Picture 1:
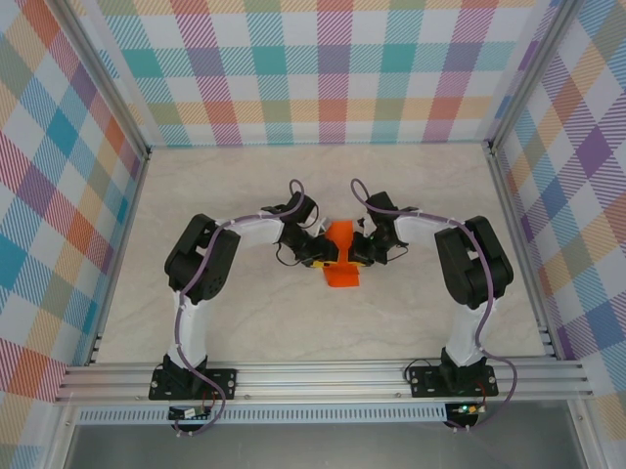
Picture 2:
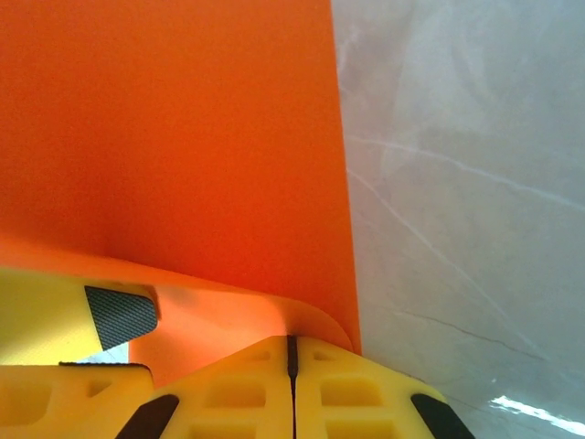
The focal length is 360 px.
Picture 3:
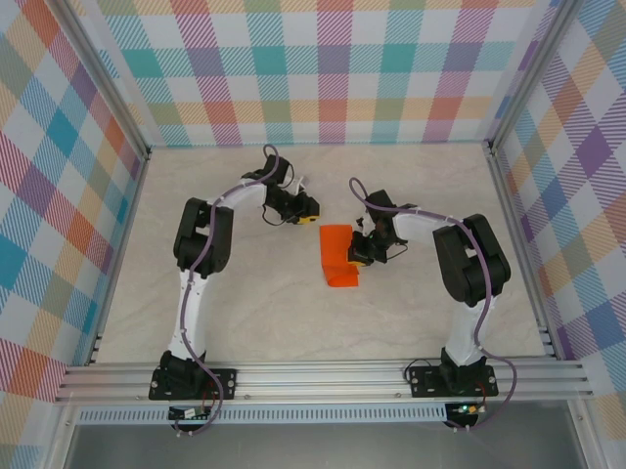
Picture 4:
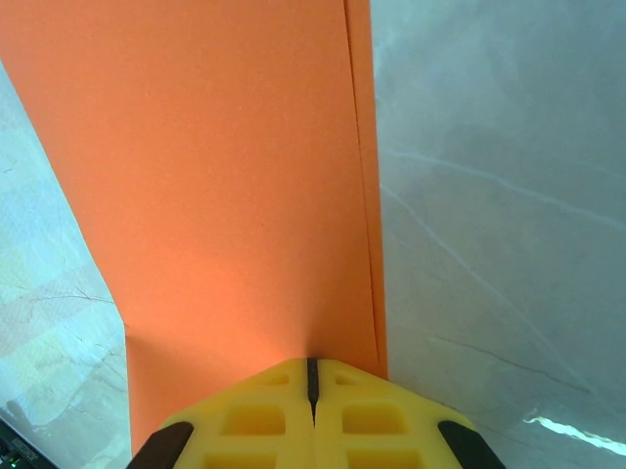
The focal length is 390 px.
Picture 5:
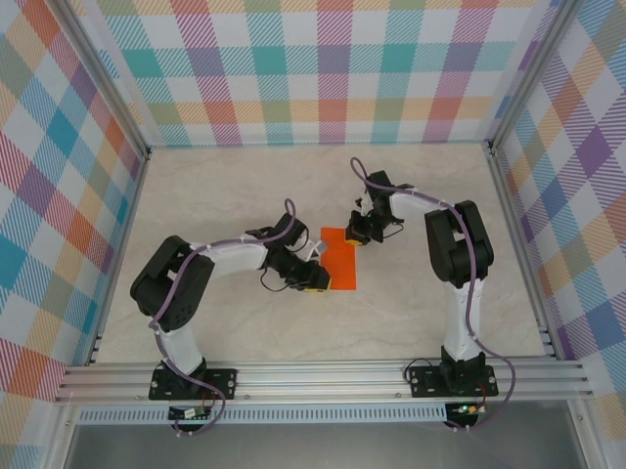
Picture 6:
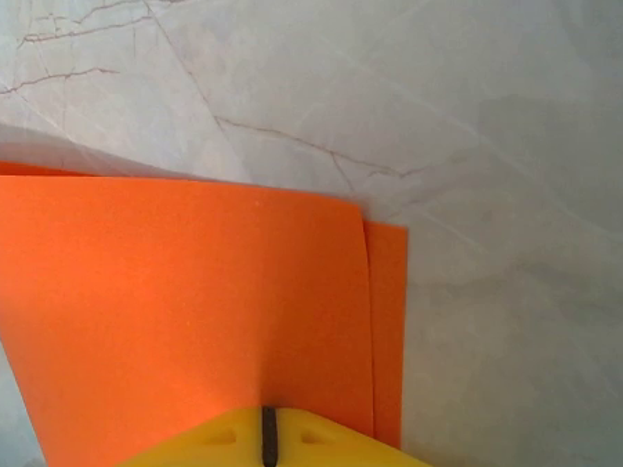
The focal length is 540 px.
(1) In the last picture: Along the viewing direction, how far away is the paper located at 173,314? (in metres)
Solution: 0.091
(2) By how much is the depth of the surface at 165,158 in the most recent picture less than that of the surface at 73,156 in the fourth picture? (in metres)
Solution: 0.028
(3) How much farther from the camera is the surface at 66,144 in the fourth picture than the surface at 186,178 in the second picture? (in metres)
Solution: 0.023
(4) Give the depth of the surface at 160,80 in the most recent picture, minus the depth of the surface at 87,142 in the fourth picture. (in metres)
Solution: -0.027
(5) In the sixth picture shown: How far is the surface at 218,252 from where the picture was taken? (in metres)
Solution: 0.080
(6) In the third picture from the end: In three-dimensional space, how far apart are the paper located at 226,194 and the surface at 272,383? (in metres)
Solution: 0.040
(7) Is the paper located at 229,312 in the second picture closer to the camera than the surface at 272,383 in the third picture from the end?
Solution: Nope.
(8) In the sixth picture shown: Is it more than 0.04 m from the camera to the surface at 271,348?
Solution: Yep.
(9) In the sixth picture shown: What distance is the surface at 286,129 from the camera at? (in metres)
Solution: 0.068
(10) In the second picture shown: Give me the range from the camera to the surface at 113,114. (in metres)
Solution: 0.085
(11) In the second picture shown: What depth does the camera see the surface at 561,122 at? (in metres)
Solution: 0.046
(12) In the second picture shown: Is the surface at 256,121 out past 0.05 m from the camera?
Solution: Yep.
